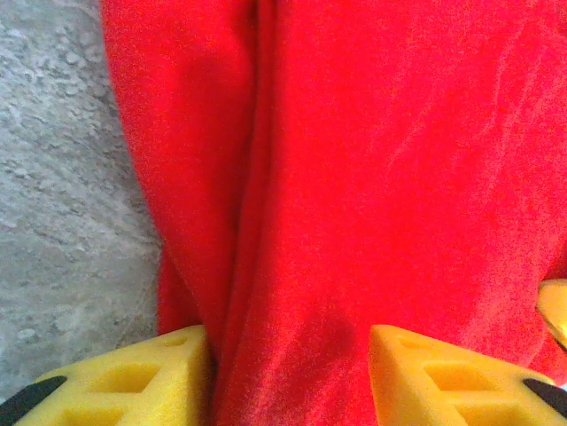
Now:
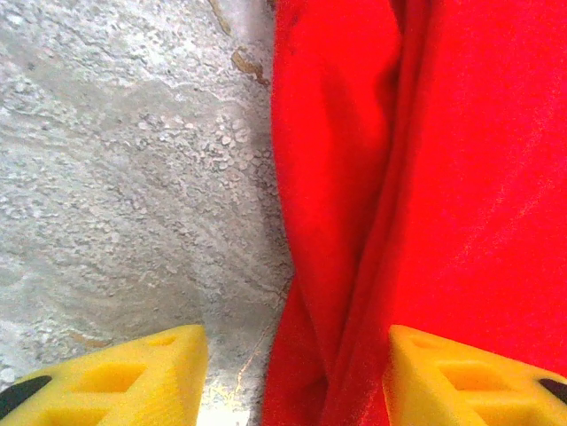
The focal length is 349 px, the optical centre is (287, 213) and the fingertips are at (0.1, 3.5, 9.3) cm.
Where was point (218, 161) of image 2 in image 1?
[64, 83]
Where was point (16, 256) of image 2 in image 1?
out of view
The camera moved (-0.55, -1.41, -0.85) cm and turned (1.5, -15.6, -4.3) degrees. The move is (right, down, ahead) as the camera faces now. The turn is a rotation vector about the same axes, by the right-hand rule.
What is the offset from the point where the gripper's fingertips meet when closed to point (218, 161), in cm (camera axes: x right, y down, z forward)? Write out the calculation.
Same point in image 1: (64, 83)
Lens distortion: small
With the camera's turn undone = (64, 83) rotated by (-1.5, 15.6, 4.3) degrees = (190, 97)
Parallax in y = 97 − 161 = -64 px
Pixels from centre = 97 − 213 = -116 px
Depth = (focal length × move down − pixels from centre × move ahead) / parallax = (349 × (-1.41) − (-116) × (-0.85)) / (-64) = (-492.09 − 98.6) / (-64) = -590.69 / (-64) = 9.2 cm
Right of the camera = (x − centre x) × depth / focal length = (218 − 287) × 9.2 / 349 = -1.8 cm
Down from the camera = (y − centre y) × depth / focal length = (161 − 213) × 9.2 / 349 = -1.4 cm
From the fingertips = (right, down, depth) − fingertips = (-1.8, -1.4, 9.2) − (0.1, 3.5, 9.3) = (-1.9, -4.9, -0.1) cm
Between the fingers? no
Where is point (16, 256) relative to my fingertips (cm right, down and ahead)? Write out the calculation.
Same point in image 1: out of view, so can't triangulate
Depth by eye ≈ 7.9 cm
Right of the camera = (x − centre x) × depth / focal length = (16 − 287) × 7.9 / 349 = -6.1 cm
Down from the camera = (y − centre y) × depth / focal length = (256 − 213) × 7.9 / 349 = 1.0 cm
From the fingertips = (right, down, depth) − fingertips = (-6.1, 1.0, 7.9) − (0.1, 3.5, 9.3) = (-6.2, -2.5, -1.4) cm
Between the fingers? no
